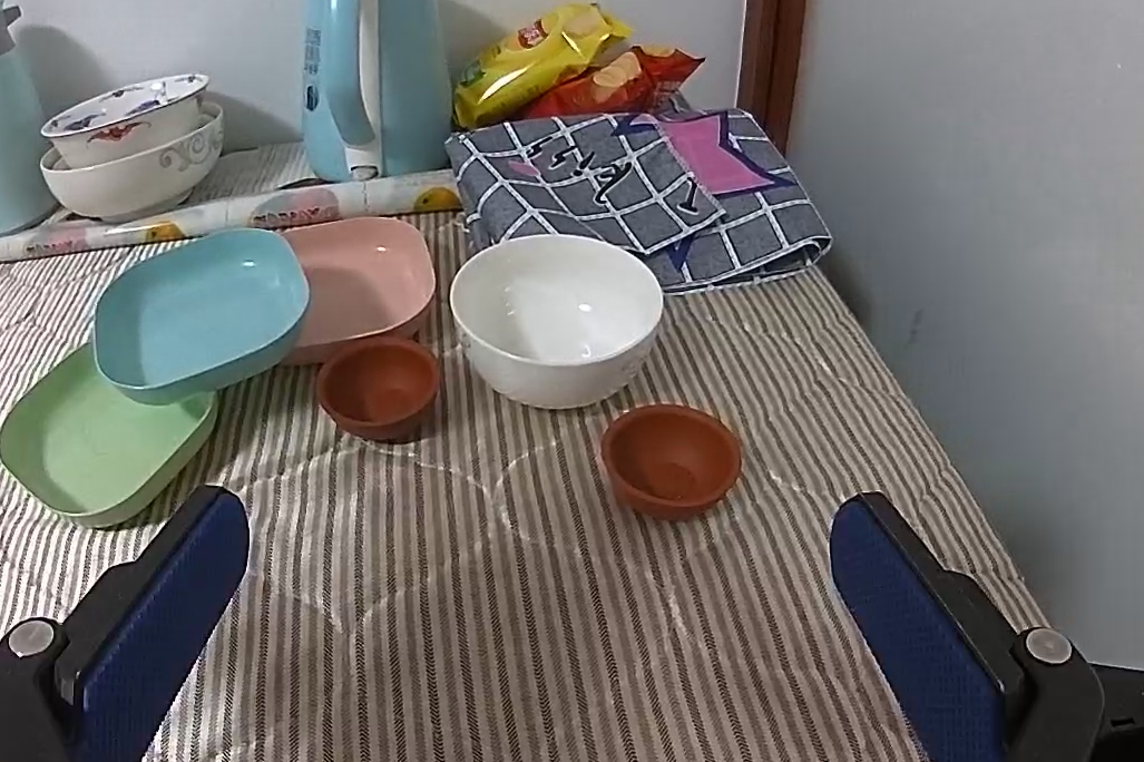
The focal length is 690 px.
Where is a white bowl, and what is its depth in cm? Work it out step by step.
Position in the image: (555, 319)
Endpoints: (456, 321), (658, 321)
Size in pixels = 658 − 456 = 202 px
Actual size ≈ 11.7 cm
Depth = focal length × actual size ÷ size in pixels = 690 × 11.7 ÷ 202 = 40.0 cm
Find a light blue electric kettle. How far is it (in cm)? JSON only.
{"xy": [374, 52], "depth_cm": 53.5}
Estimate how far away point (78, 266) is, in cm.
52.1
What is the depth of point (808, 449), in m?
0.374
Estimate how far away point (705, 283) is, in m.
0.495
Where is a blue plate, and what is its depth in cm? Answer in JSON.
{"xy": [207, 314], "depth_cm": 41.3}
